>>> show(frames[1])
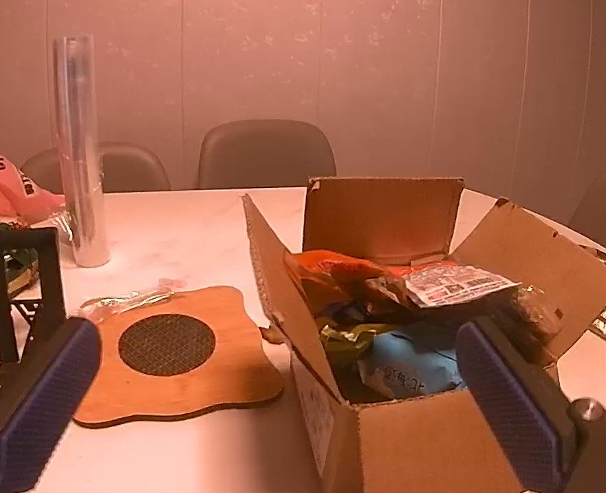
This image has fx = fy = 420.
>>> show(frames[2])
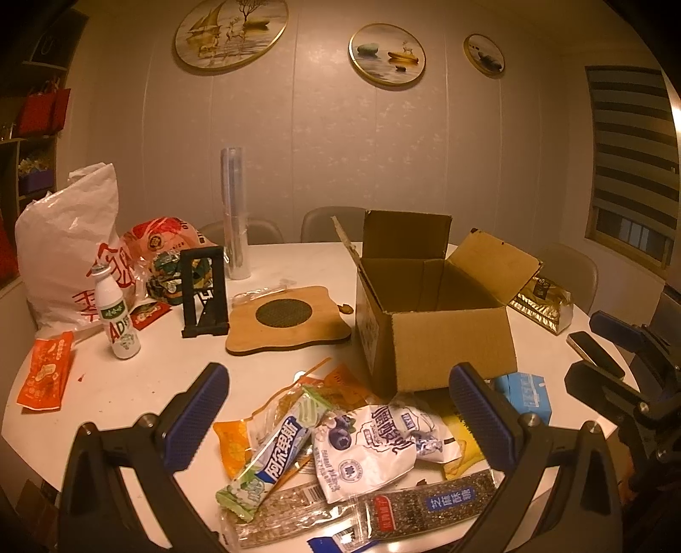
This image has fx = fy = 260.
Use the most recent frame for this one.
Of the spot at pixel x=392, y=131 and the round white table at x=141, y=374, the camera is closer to the round white table at x=141, y=374.
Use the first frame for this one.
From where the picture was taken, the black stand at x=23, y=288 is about forty-four centimetres away.
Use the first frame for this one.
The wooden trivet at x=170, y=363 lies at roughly thirty-six centimetres from the camera.
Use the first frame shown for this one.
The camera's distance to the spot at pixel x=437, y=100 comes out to one hundred twenty-five centimetres.
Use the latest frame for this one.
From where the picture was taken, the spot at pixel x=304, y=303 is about forty-six centimetres away.
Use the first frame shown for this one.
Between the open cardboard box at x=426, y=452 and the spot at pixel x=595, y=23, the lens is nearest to the open cardboard box at x=426, y=452.
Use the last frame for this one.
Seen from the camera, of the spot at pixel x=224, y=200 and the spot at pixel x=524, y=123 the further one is the spot at pixel x=524, y=123.
